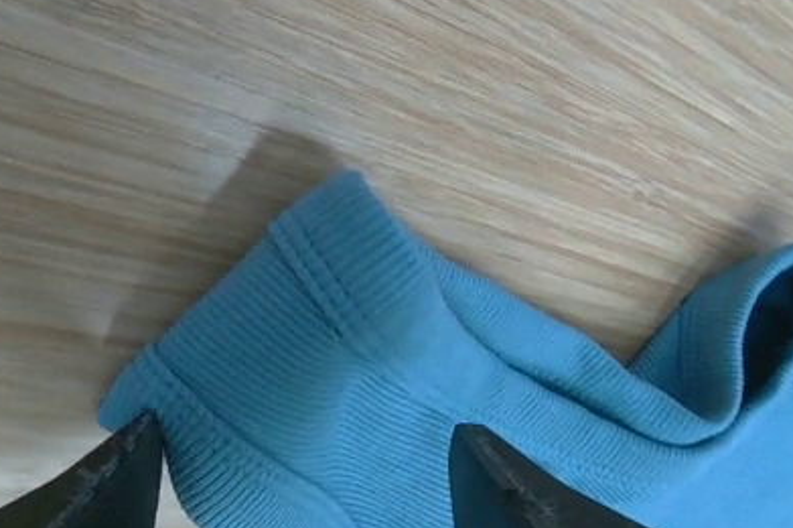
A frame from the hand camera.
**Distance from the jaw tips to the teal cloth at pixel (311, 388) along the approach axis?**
0.3 in

